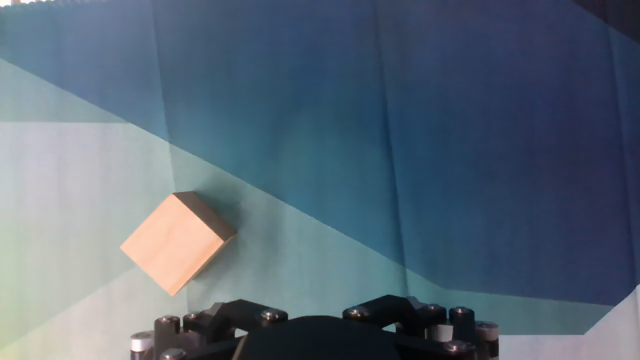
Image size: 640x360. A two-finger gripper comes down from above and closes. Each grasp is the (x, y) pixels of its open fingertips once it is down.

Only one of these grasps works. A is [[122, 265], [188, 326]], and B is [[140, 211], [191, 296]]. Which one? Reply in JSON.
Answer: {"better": "B", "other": "misses"}

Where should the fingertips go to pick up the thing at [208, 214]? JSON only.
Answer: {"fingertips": [[149, 206], [217, 271]]}

